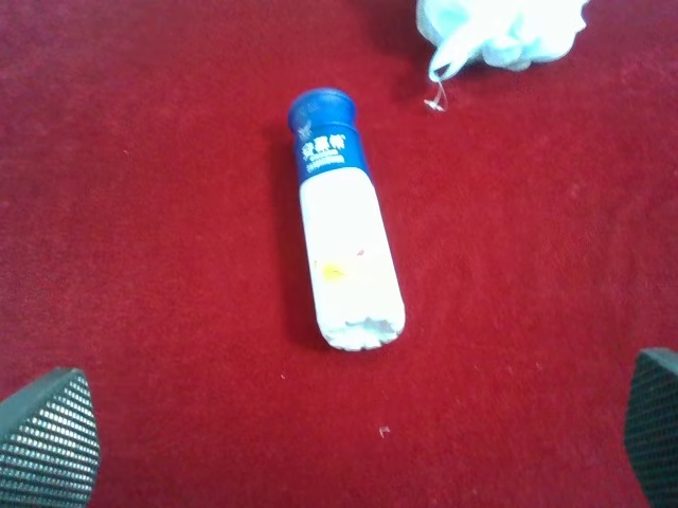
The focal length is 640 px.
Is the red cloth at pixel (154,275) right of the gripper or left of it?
left
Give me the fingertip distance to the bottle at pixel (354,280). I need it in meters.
0.238
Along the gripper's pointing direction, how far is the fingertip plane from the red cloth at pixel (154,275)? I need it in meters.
0.273
